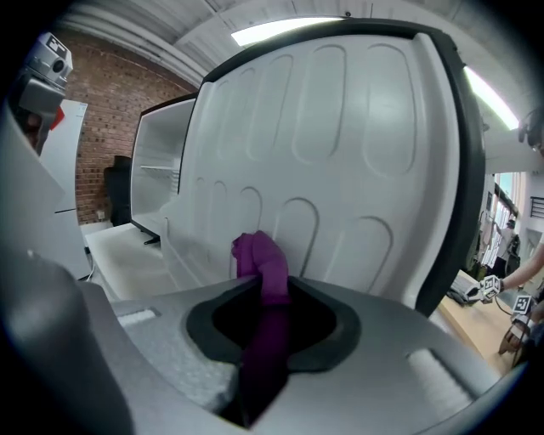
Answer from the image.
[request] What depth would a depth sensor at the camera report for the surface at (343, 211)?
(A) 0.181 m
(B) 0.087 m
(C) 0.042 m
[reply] B
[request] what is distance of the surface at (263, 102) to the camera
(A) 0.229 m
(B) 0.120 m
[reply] B
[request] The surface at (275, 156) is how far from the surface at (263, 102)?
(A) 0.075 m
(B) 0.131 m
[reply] A
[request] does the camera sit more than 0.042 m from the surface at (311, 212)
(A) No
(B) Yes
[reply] B
